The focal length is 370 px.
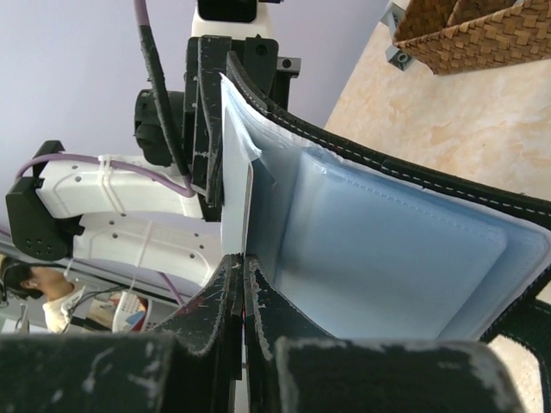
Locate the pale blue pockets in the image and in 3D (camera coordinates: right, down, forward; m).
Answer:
(405, 250), at (0.041, 0.014, 0.122)

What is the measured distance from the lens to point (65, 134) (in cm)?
68.6

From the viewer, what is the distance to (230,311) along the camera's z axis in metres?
0.09

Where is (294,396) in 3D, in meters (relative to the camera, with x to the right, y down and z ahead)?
(0.002, 0.016, 0.031)

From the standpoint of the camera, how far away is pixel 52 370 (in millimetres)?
30

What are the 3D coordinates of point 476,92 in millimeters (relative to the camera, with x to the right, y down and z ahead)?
(222, -126, 424)

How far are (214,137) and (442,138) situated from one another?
0.34 metres

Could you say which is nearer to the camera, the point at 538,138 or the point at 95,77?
the point at 538,138

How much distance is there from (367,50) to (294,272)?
2.171ft

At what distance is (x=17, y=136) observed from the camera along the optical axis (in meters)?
0.67

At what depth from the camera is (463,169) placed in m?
0.40

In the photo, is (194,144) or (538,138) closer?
(194,144)

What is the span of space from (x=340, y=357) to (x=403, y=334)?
0.399 ft

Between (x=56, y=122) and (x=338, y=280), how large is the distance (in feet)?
2.34

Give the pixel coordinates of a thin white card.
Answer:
(235, 171)

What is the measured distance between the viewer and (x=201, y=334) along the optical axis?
7.1cm

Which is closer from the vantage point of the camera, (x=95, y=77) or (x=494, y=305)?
(x=494, y=305)

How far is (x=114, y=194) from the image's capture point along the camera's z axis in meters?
0.39

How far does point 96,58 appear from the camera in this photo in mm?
653
